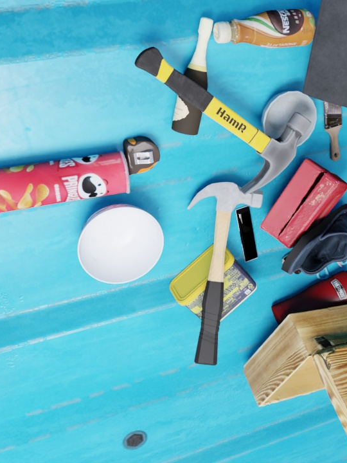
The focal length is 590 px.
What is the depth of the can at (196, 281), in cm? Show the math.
Opposite edges: (177, 303), (232, 255)
True span ≈ 14.1 cm
Span in the image = sqrt((232 - 177)^2 + (303 - 255)^2) = 73 px
Distance = focal length * true span / span in the image = 590 * 14.1 / 73 = 114.0 cm
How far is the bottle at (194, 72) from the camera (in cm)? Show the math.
Opposite edges: (207, 18), (183, 134)
True span ≈ 19.2 cm
Span in the image = sqrt((207 - 183)^2 + (134 - 18)^2) = 118 px
Distance = focal length * true span / span in the image = 590 * 19.2 / 118 = 96.0 cm
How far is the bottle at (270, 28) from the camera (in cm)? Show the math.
Opposite edges: (212, 33), (315, 26)
True span ≈ 16.8 cm
Span in the image = sqrt((315 - 212)^2 + (33 - 26)^2) = 103 px
Distance = focal length * true span / span in the image = 590 * 16.8 / 103 = 96.2 cm
